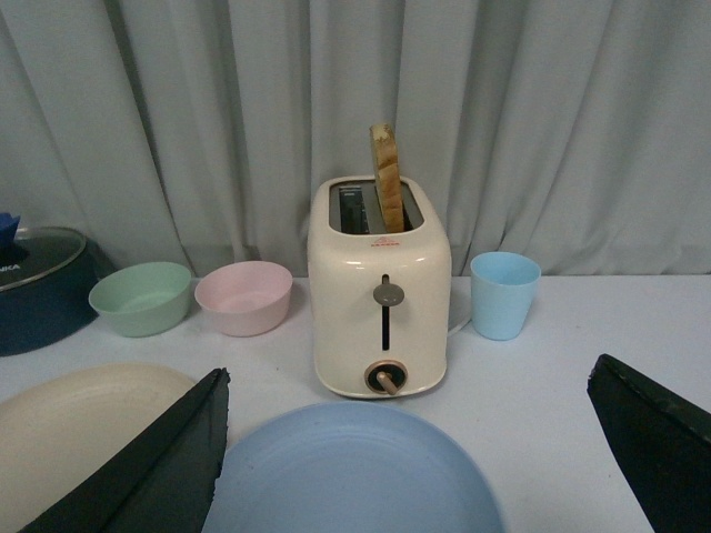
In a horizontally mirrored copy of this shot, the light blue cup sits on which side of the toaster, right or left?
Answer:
left
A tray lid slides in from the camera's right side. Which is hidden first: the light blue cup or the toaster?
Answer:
the light blue cup
